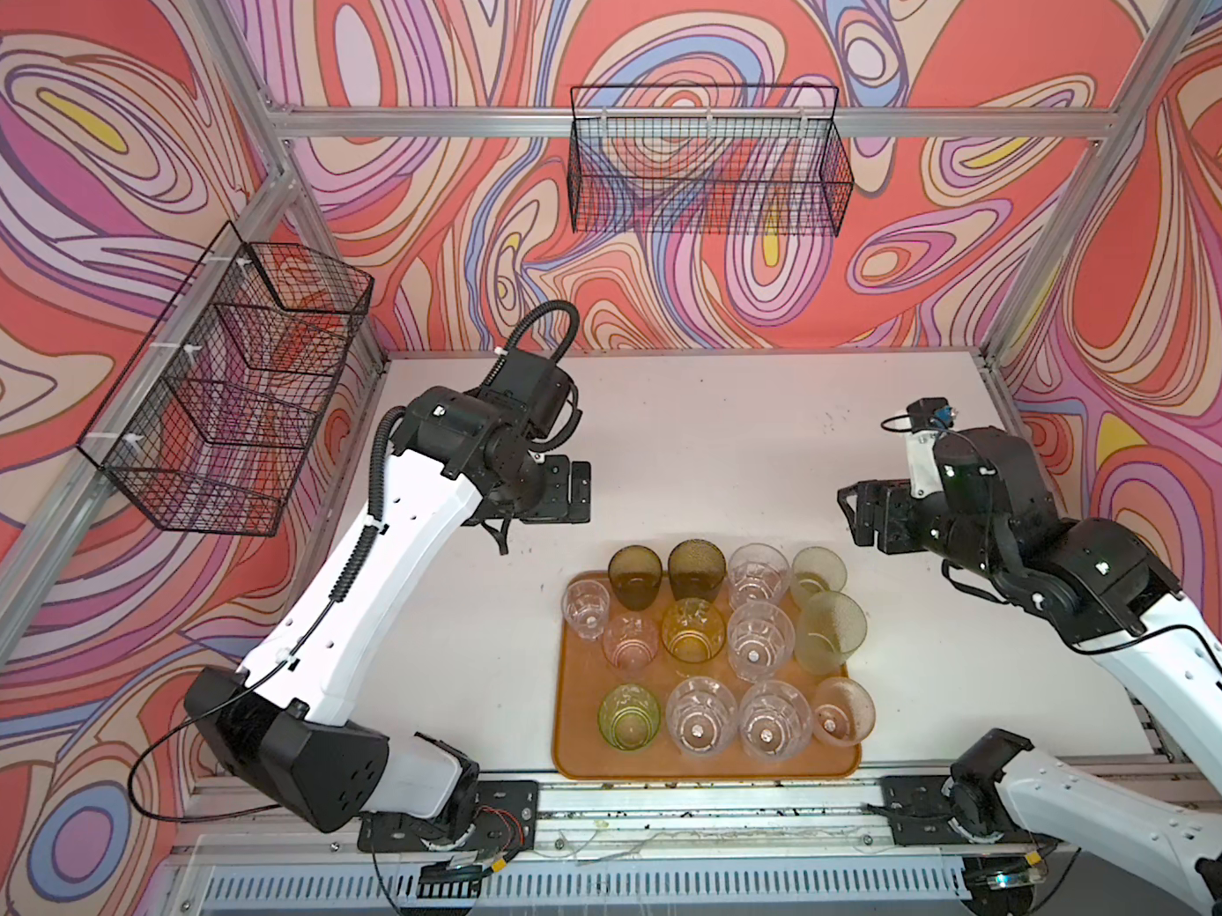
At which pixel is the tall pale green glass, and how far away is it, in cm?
(830, 628), 87.6 cm
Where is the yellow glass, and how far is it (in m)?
(693, 631), 0.879 m
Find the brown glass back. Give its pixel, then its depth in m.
(637, 574), 0.903 m
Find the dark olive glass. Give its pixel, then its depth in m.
(695, 567), 0.907 m
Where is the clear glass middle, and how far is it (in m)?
(755, 568), 0.905 m
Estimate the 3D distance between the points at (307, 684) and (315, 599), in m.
0.06
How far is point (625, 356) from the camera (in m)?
1.25
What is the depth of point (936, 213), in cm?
104.9
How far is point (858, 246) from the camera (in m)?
1.10
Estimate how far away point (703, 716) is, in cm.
81.4
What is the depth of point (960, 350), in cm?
125.9
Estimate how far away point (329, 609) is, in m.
0.42
